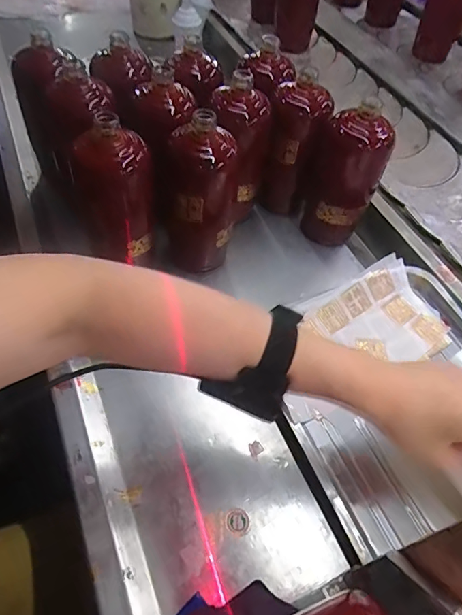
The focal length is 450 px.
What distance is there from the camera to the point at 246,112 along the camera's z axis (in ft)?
1.763

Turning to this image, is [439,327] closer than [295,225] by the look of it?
Yes

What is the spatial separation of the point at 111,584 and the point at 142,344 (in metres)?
0.210

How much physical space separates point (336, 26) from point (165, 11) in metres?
0.396

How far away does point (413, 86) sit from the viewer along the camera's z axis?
871 millimetres

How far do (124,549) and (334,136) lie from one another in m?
0.511

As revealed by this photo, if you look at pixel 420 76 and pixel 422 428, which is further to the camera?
pixel 420 76

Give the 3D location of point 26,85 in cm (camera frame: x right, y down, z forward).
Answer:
(-26.2, -28.5, 57.5)

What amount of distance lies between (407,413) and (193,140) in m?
0.326

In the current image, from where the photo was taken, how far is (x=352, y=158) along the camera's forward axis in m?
0.566

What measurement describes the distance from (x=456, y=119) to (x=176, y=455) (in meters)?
0.745

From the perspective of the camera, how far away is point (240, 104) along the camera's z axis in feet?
1.760

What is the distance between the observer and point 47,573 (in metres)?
0.521

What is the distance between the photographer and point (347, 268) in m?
0.647

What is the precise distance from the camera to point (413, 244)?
1.992 ft

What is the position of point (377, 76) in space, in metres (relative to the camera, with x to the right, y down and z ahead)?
(0.294, -0.463, 0.901)

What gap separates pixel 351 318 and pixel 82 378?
0.309 metres

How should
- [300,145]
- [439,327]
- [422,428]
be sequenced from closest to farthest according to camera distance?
[422,428] → [439,327] → [300,145]

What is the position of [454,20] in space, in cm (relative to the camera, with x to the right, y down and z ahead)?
(44.4, -57.0, 89.3)

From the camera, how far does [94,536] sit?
37.7 centimetres

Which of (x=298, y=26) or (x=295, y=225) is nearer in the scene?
(x=295, y=225)

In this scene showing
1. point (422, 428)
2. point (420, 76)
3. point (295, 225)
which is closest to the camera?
point (422, 428)

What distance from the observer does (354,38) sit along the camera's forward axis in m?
0.982
